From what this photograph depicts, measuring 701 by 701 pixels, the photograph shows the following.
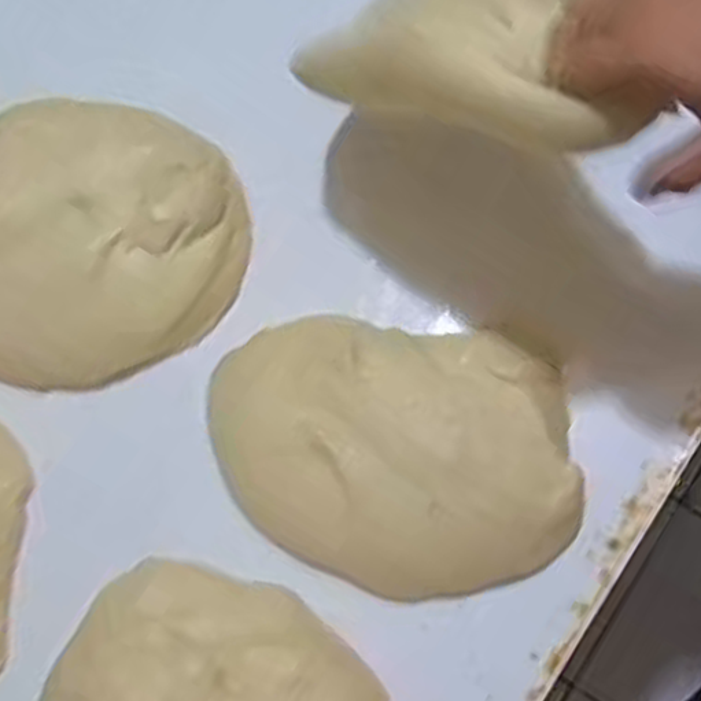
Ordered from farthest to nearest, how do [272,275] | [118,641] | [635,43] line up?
[272,275], [118,641], [635,43]

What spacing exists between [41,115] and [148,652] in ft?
1.219

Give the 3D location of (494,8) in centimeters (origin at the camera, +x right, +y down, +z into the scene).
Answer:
(8.0, -18.9, 54.9)

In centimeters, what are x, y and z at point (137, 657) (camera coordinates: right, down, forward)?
(-12.8, 19.0, 65.3)

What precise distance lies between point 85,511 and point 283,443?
479 mm

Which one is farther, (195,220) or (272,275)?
(272,275)

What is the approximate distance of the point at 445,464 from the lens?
0.640 metres

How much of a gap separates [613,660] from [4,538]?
37.21 inches

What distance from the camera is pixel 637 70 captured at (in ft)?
1.396

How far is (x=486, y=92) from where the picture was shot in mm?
474

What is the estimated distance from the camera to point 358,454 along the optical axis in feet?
2.148

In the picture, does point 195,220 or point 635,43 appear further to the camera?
point 195,220

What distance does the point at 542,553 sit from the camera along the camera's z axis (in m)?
0.632

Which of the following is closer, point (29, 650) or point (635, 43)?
point (635, 43)

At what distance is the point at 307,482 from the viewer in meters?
0.668

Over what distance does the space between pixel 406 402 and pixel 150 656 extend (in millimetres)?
223

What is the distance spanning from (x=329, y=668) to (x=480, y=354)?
224mm

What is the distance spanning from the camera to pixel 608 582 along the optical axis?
26.07 inches

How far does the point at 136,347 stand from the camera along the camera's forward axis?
0.724 meters

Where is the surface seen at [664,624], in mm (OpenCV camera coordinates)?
(443, 388, 1371)

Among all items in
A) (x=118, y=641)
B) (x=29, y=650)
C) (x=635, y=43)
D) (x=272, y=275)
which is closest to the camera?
(x=635, y=43)

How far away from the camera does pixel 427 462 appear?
642 mm

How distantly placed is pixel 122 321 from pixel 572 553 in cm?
34.7
